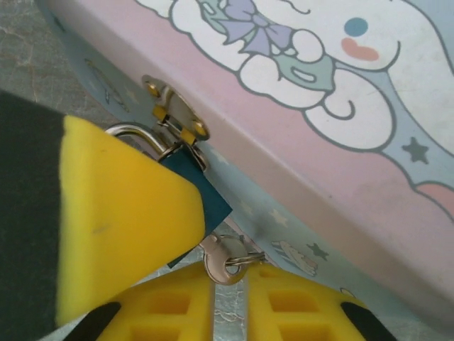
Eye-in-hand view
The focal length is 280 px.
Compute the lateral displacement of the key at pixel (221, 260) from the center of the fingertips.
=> 0.3 cm to the left
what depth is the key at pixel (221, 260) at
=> 7.9 cm
